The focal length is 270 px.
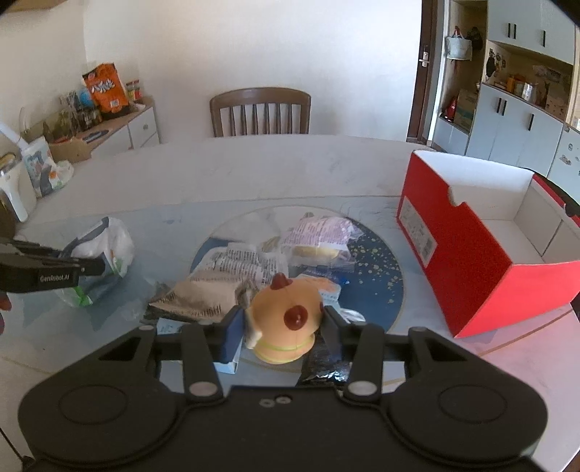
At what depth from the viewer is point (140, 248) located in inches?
12.86

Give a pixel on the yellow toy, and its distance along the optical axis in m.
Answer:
(286,321), 0.124 m

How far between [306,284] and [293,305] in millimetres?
15

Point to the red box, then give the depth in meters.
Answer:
(482, 247), 0.187 meters

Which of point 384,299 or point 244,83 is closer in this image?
point 384,299

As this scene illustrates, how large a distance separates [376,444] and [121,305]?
11.67 inches

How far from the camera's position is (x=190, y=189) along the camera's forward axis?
43.5cm

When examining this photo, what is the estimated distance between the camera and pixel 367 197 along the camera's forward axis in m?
0.41

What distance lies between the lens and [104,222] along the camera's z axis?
0.780 feet

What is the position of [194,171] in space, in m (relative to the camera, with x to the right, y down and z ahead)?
(-0.174, -0.150, 0.488)

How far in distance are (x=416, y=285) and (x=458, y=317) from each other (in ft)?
0.22

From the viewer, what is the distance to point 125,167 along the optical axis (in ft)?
1.73

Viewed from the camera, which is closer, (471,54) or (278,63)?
(278,63)

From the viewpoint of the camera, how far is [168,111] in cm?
108.1

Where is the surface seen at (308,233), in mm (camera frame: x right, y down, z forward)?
(25, -16, 280)

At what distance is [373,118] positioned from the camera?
118.9 centimetres

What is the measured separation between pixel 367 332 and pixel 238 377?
158 mm

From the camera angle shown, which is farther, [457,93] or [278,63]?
[457,93]

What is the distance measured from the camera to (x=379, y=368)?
6.5 cm
